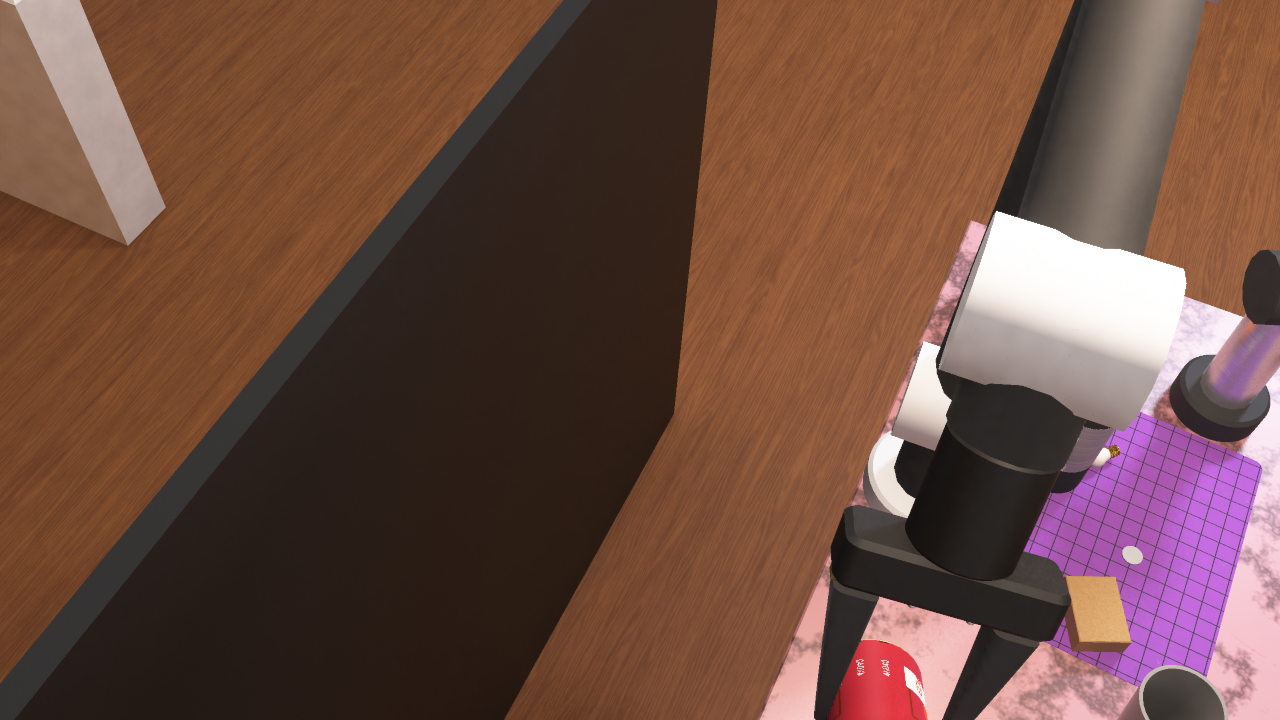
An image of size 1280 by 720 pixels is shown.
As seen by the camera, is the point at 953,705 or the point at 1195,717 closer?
the point at 953,705

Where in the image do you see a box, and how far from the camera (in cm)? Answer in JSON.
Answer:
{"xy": [1096, 615], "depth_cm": 106.7}

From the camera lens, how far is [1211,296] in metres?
2.17

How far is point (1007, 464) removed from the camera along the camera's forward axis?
0.62 metres

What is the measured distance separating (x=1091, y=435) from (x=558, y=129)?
544mm

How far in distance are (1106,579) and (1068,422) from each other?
21.48 inches

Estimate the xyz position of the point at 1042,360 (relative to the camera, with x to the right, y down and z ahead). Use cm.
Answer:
(19.6, 0.0, 58.6)

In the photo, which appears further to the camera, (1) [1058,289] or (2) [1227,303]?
(2) [1227,303]

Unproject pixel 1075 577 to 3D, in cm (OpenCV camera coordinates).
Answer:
(39.3, 19.6, 108.7)

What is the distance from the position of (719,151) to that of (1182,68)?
1.70m

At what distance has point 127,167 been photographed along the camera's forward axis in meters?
2.07

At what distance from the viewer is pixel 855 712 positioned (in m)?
0.72

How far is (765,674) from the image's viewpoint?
5.670ft

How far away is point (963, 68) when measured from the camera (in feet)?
8.22

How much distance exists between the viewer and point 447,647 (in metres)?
1.29

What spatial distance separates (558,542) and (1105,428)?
749 mm

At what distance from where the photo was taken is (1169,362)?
1262 mm

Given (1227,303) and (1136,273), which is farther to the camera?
(1227,303)
